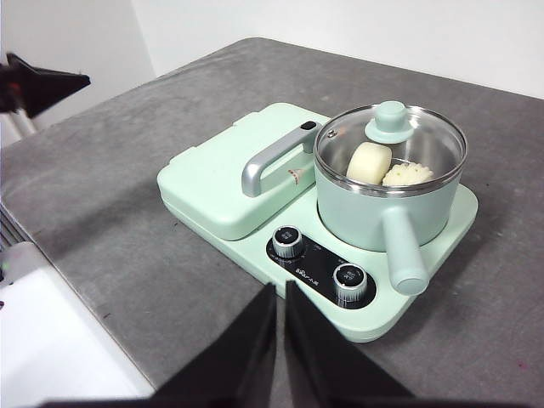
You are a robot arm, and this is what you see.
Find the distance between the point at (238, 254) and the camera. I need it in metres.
Roughly 0.438 m.
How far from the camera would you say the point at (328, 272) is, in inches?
It's roughly 15.8 in from the lens.
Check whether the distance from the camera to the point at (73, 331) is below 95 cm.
yes
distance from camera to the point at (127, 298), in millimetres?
I'd estimate 474 mm.
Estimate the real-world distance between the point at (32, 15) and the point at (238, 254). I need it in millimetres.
~1321 mm
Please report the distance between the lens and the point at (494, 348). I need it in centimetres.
Looks like 38.1 cm.
